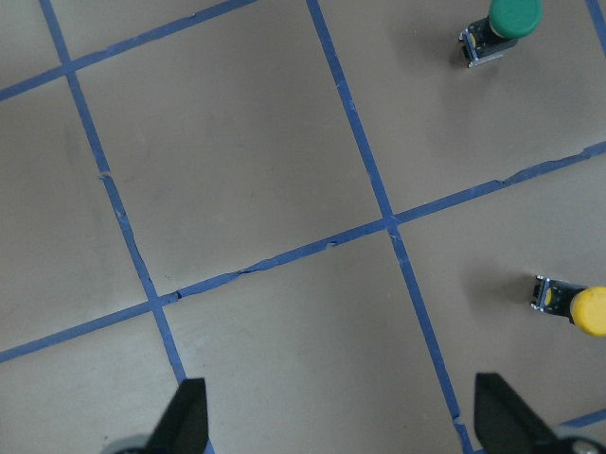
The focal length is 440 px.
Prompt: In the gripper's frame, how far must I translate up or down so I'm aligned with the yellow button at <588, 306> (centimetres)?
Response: down 2.2 centimeters

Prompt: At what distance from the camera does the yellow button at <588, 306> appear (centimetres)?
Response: 33.3 centimeters

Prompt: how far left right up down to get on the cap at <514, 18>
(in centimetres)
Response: right 14.3 centimeters / up 19.3 centimeters

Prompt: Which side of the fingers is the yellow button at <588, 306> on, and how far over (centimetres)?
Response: right 20.3 centimeters

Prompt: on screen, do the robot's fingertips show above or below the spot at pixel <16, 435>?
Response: above

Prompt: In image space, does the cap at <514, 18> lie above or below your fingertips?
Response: above

